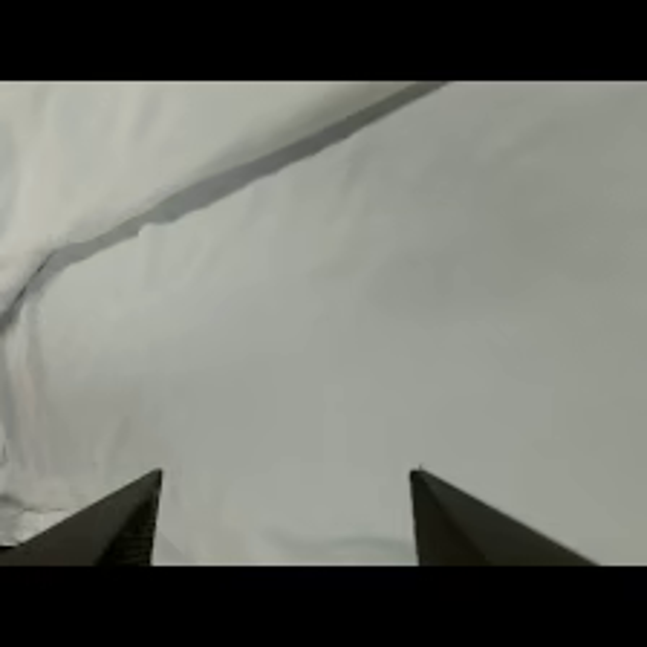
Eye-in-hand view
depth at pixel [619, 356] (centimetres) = 23.5
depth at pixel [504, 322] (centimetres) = 26.3
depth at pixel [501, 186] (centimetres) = 25.4
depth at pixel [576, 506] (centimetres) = 25.1
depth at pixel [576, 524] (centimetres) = 25.2
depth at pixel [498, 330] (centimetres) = 26.5
